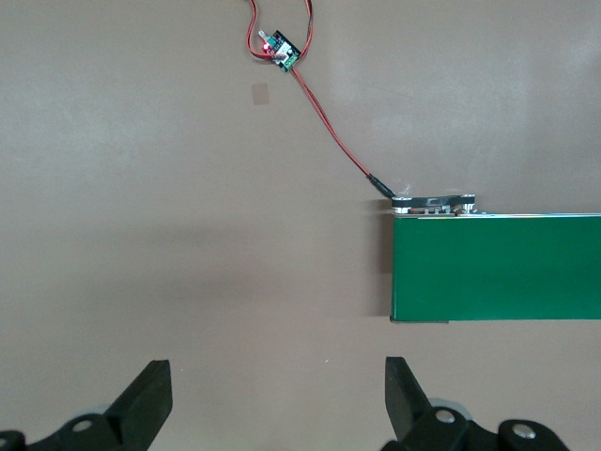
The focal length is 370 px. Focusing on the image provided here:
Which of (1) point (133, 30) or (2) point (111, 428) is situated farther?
(1) point (133, 30)

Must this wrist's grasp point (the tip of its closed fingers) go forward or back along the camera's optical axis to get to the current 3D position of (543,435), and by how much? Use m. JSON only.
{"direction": "back", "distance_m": 0.072}

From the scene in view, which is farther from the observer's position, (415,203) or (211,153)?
(211,153)

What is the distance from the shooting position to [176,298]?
1.959ft

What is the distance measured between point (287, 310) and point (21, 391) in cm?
49.9

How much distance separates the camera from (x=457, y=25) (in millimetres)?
508

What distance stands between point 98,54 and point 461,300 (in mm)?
635

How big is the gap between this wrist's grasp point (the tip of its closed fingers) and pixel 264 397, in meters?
0.52

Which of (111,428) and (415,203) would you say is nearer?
(111,428)

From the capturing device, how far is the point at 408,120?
1.750ft

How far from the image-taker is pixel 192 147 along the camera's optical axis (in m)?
0.55

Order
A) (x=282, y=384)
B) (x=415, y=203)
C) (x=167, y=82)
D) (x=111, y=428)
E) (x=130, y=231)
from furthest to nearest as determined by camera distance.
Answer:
(x=282, y=384)
(x=130, y=231)
(x=167, y=82)
(x=415, y=203)
(x=111, y=428)

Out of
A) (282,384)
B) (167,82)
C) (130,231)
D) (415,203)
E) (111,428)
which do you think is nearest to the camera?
(111,428)

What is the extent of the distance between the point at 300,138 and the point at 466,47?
26.8 cm

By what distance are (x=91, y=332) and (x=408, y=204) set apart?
55.8cm

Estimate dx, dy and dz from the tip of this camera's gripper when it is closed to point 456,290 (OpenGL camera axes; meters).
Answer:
(0.225, -0.023, -0.342)

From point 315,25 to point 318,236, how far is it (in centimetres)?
30.5

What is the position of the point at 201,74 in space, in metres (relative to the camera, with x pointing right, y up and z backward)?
(-0.150, 0.227, -0.532)

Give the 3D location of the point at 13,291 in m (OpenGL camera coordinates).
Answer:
(-0.486, -0.104, -0.604)

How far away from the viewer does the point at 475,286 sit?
1.655 ft

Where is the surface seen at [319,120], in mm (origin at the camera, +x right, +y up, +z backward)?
(24, 161, -538)

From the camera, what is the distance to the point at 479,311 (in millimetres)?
509

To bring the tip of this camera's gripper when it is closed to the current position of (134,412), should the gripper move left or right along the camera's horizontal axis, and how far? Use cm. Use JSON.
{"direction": "left", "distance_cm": 4.5}

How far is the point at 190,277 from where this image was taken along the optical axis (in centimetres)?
59.0

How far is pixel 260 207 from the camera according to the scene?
565 millimetres

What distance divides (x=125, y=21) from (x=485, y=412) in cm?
84.2

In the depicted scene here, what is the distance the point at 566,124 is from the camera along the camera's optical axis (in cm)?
52.7
